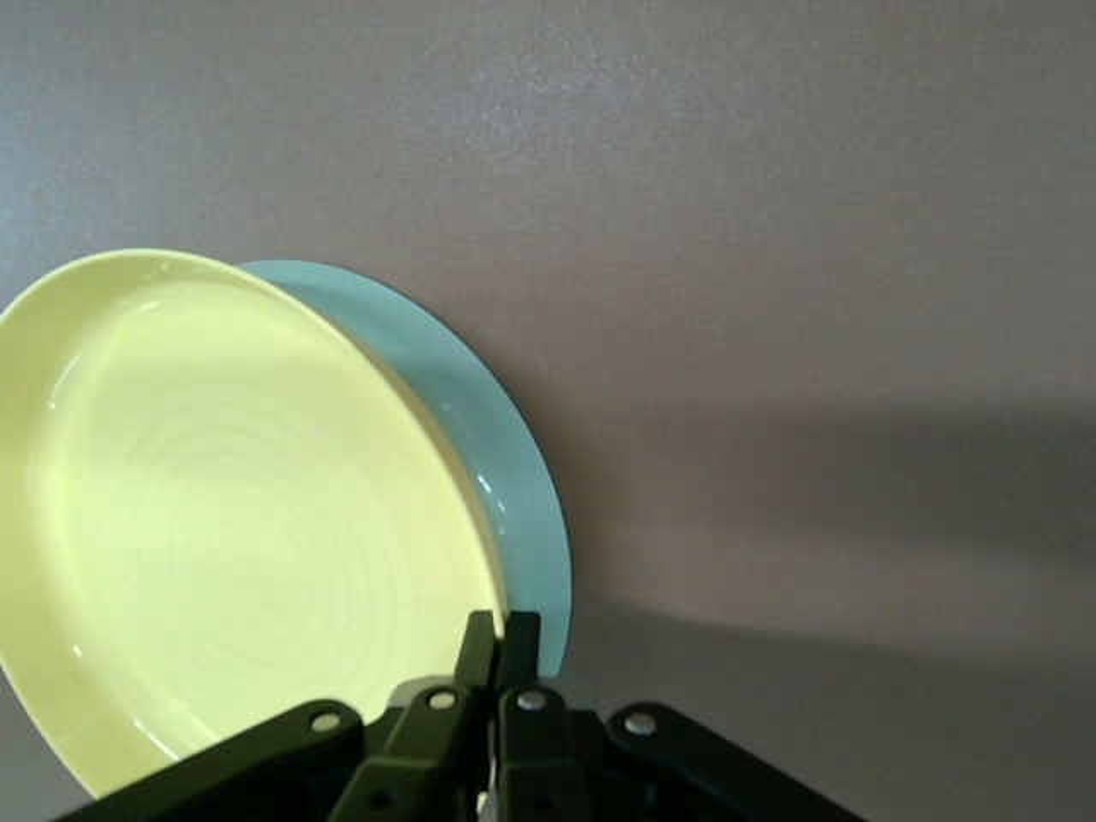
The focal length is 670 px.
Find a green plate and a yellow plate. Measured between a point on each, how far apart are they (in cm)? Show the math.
Green plate: at (497, 447), depth ≈ 18.0 cm
Yellow plate: at (221, 514), depth ≈ 19.4 cm
Offset across the image ≈ 8.5 cm
Depth offset = 19.4 - 18.0 = 1.4 cm
Distance = sqrt(offset across the image^2 + depth offset^2) = sqrt(8.5^2 + 1.4^2) = 8.6 cm
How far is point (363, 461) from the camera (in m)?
0.172
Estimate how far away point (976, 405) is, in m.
0.145
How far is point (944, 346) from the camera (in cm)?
14.5
